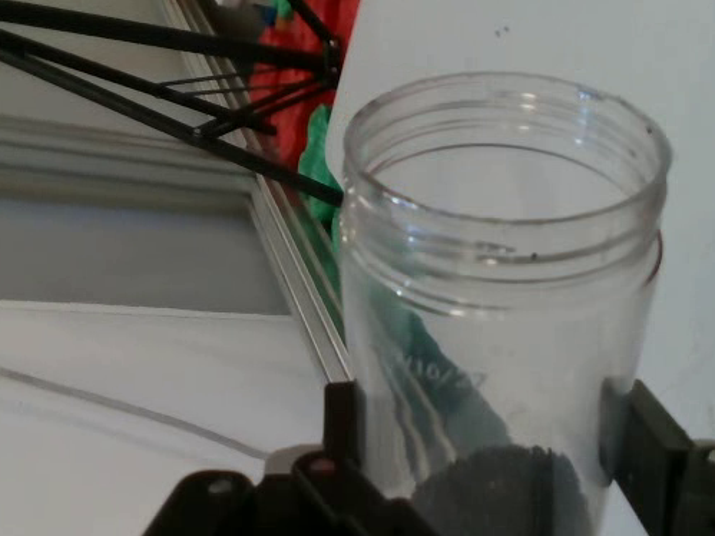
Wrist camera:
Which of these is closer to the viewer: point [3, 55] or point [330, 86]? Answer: Point [3, 55]
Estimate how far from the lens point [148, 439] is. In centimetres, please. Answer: About 73.8 centimeters
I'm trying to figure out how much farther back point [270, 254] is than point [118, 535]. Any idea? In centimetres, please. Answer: About 36.9 centimeters
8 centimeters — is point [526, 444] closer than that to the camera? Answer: No
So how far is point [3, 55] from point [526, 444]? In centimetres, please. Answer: About 78.5 centimeters
